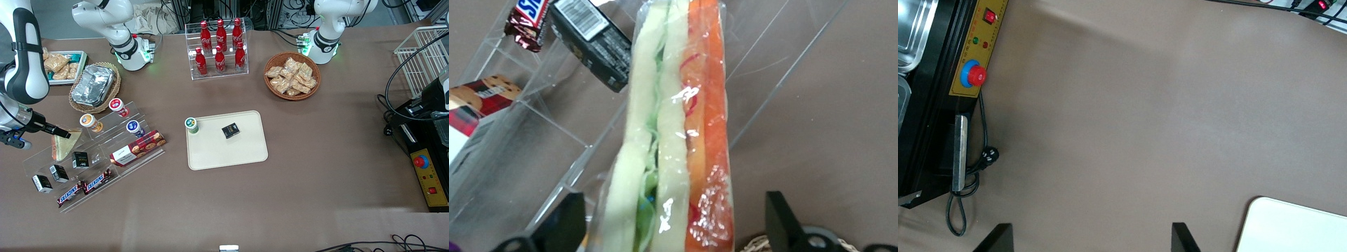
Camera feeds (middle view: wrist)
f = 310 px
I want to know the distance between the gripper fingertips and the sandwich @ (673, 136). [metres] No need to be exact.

About 0.04 metres.

